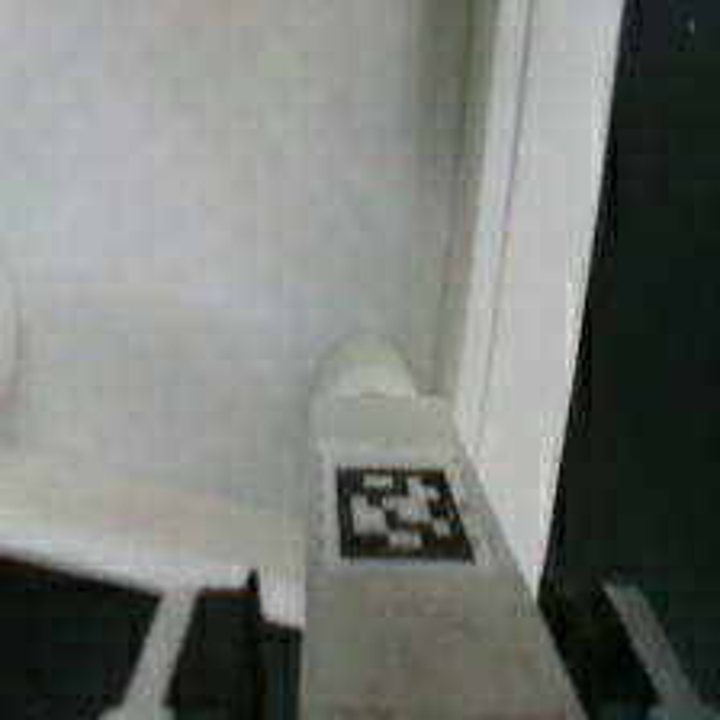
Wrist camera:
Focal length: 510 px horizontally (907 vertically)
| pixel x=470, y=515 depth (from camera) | 8.0 centimetres |
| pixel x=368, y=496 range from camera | 8.7 centimetres |
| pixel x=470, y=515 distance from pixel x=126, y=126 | 11.4 centimetres |
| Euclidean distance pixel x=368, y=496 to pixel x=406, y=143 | 7.7 centimetres |
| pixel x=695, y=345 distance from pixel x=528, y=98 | 8.2 centimetres |
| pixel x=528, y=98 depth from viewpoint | 12.1 centimetres |
